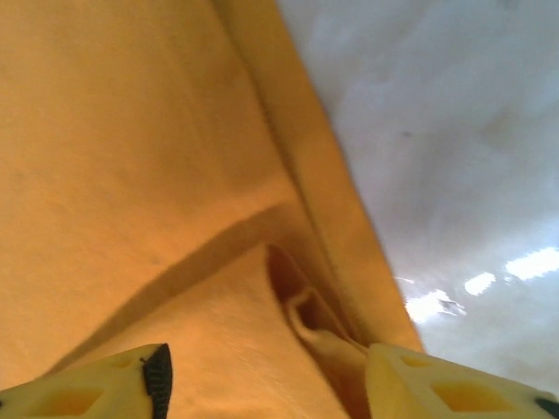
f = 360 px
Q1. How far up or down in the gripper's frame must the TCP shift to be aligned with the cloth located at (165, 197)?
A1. Up by 2.4 centimetres

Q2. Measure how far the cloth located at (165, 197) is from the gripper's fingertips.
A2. Approximately 7.1 centimetres

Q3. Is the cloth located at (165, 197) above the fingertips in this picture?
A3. Yes

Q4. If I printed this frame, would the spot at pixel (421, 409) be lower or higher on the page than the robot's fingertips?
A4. Lower

